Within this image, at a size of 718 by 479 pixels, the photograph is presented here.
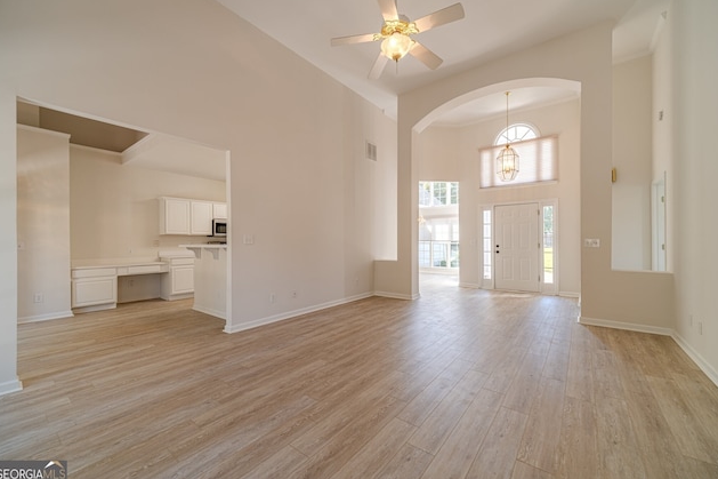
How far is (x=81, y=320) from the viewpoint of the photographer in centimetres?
439

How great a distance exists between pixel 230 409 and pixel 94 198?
587 centimetres

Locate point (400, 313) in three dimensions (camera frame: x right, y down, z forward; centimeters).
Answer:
(67, 121, 466)

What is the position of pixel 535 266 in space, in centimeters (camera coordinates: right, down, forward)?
(400, 62, 645)

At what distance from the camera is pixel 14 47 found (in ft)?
7.58

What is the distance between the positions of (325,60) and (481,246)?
17.7 ft

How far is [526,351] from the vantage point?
9.92ft

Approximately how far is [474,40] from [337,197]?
3.24m

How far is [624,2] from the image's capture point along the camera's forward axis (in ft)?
11.7

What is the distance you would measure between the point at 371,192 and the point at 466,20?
3415mm

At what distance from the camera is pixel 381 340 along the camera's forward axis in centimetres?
342

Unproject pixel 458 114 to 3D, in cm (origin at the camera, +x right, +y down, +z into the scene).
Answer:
(241, -303, 697)

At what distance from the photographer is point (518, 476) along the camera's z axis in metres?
1.42

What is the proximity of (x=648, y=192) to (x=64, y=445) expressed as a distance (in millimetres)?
7779

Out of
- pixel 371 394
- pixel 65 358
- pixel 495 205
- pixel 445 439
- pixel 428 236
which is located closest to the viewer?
pixel 445 439

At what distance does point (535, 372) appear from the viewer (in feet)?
8.36

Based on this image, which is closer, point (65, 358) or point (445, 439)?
point (445, 439)

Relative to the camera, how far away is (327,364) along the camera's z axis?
9.06 ft

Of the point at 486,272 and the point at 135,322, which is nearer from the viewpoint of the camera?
the point at 135,322

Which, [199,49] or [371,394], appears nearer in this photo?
[371,394]

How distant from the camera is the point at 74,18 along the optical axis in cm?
260

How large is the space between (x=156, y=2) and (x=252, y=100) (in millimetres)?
1299

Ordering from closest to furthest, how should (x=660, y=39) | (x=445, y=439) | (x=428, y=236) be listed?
1. (x=445, y=439)
2. (x=660, y=39)
3. (x=428, y=236)
